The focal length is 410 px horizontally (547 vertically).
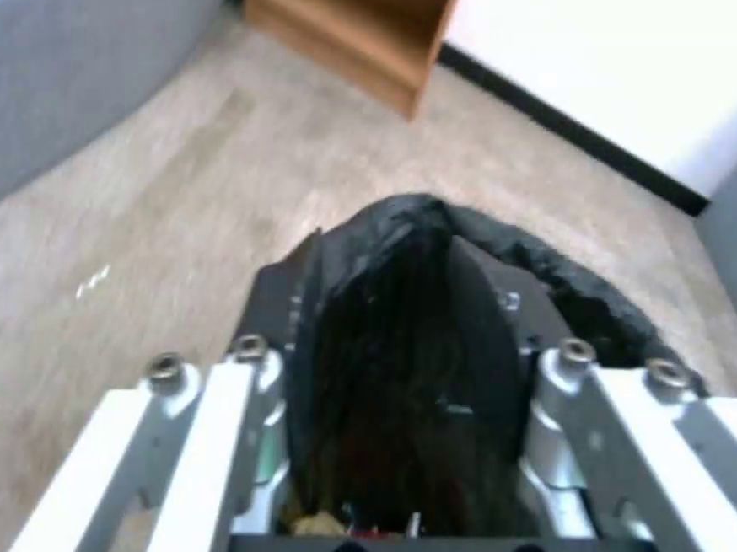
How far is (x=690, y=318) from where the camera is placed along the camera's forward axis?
2.852ft

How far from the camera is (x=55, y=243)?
1.398ft

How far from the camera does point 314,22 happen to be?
2.670 ft

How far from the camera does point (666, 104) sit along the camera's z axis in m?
1.057

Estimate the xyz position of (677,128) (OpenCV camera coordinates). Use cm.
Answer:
(80.0, -28.7, 107.7)

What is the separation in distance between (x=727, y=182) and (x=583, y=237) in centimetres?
52.6

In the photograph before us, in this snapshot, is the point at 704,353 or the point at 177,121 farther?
the point at 704,353

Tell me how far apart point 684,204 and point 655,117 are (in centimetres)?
22.2

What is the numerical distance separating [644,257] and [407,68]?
622 mm

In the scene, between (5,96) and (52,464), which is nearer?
(52,464)

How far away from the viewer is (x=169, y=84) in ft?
2.070

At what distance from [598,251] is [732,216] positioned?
17.59 inches

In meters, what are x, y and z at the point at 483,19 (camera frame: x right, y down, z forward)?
(0.293, -0.492, 1.046)

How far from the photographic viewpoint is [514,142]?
3.302 feet

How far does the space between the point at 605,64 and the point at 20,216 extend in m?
1.204

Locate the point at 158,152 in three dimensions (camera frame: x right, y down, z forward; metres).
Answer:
(-0.289, -0.127, 0.550)

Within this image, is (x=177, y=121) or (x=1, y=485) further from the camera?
(x=177, y=121)

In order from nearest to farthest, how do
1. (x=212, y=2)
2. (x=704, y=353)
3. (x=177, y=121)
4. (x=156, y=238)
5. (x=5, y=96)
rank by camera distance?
(x=5, y=96)
(x=156, y=238)
(x=177, y=121)
(x=212, y=2)
(x=704, y=353)

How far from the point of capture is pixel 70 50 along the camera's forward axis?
43.0cm

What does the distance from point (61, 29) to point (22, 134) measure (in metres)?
0.094

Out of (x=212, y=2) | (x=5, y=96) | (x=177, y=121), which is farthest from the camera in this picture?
(x=212, y=2)

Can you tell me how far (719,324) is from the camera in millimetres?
897

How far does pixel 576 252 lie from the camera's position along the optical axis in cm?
84.6
